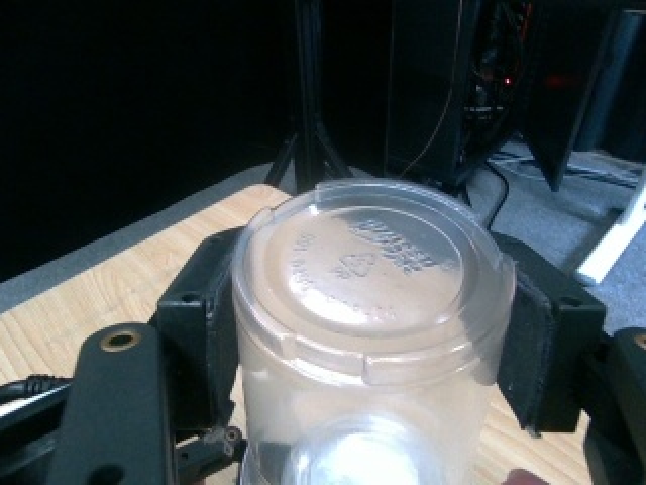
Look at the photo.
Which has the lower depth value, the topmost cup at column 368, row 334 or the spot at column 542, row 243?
The topmost cup at column 368, row 334.
